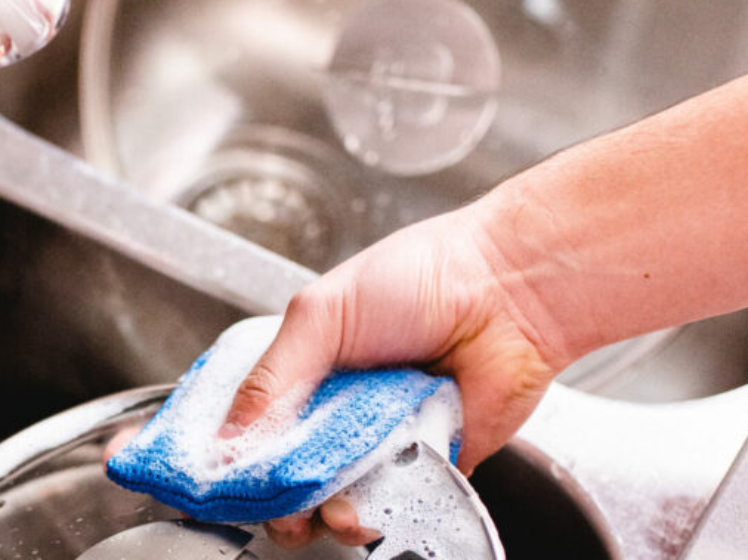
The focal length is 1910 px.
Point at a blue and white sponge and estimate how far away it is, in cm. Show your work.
Pixel: (281, 438)
Endpoints: (107, 463), (459, 402)
Apparent span = sqrt((459 - 107)**2 + (463 - 402)**2) = 357 px
Real span ~ 10.7 cm
Depth = focal length * real span / apparent span = 1910 * 10.7 / 357 = 57.2 cm
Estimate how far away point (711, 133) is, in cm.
62.5
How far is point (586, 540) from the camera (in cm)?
66.4
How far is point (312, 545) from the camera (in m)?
0.57
